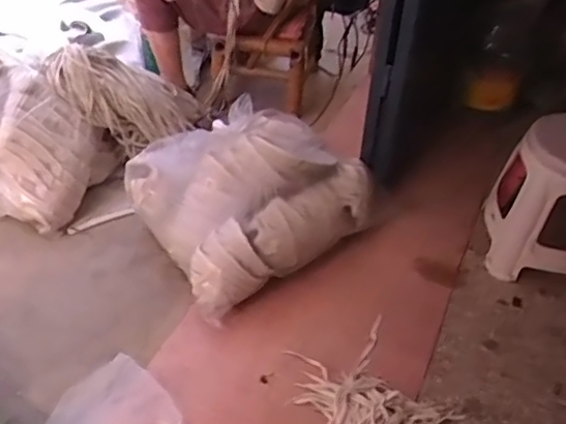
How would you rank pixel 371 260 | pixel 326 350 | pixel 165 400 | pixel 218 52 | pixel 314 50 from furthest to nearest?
pixel 314 50
pixel 218 52
pixel 371 260
pixel 326 350
pixel 165 400

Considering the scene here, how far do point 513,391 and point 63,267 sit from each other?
100.1cm

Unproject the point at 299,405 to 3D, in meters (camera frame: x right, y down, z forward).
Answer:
(0.031, 0.359, 1.121)

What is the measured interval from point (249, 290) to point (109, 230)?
447 mm

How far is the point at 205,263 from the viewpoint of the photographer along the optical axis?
123.0 centimetres

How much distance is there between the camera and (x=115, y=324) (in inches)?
50.71

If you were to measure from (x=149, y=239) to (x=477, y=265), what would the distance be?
2.550ft

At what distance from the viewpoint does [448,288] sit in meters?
1.386

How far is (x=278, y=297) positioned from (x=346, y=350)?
0.174m

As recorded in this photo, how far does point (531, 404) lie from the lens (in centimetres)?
115.2

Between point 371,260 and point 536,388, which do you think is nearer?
point 536,388

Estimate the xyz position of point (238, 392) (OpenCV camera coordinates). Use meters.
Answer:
(-0.083, 0.338, 1.139)

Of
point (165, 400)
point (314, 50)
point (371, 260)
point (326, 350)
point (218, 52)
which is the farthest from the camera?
point (314, 50)

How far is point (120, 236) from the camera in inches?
58.17

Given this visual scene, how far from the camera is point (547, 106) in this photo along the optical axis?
6.346 ft

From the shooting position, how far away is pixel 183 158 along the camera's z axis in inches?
57.25

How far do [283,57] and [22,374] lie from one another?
1.240 metres

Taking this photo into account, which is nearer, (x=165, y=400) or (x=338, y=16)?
(x=165, y=400)

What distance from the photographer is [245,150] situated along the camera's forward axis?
1390mm

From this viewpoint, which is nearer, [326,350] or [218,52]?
[326,350]

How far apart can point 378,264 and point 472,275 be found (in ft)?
0.776

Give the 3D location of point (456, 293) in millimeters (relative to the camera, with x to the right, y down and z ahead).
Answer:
(387, 181, 1342)

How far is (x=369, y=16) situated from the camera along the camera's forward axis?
8.241 ft
